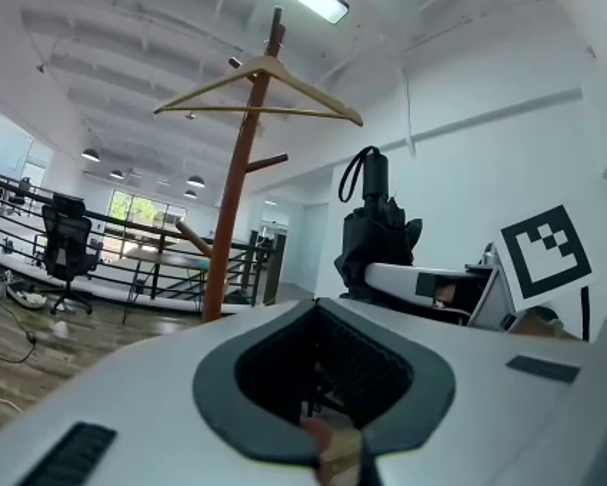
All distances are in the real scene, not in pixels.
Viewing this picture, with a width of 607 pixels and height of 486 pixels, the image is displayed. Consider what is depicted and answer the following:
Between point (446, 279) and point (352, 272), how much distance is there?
0.317 ft

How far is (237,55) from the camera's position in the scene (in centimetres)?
194.7

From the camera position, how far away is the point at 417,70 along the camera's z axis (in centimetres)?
139.5

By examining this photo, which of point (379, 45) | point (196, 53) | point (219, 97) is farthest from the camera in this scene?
point (219, 97)

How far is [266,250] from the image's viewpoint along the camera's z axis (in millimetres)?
3213

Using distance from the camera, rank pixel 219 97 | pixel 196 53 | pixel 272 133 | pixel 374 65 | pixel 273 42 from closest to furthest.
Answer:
pixel 273 42 < pixel 374 65 < pixel 196 53 < pixel 219 97 < pixel 272 133

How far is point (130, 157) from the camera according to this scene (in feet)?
13.821

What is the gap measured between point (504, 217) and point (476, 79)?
1028 millimetres

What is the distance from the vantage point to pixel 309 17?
1484 millimetres

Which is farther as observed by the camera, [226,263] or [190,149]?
[190,149]

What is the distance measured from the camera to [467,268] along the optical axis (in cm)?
13.8

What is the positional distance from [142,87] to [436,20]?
4606 mm

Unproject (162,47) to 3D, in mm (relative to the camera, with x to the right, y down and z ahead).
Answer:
(-2131, -2694, 1993)

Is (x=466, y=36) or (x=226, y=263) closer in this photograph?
(x=226, y=263)

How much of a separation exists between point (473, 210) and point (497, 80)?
36.91 inches

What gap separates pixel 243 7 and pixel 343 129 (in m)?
1.806

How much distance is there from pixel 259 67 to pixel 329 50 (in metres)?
2.505

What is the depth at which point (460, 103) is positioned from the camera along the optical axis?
1120 millimetres

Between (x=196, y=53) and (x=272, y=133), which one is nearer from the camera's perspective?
(x=196, y=53)

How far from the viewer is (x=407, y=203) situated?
1527mm

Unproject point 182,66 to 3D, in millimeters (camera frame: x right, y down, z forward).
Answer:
(-1954, -2635, 2385)

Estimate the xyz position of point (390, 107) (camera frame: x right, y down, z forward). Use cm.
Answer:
(81.0, -121.2, 163.3)

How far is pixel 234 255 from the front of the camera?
3817 mm
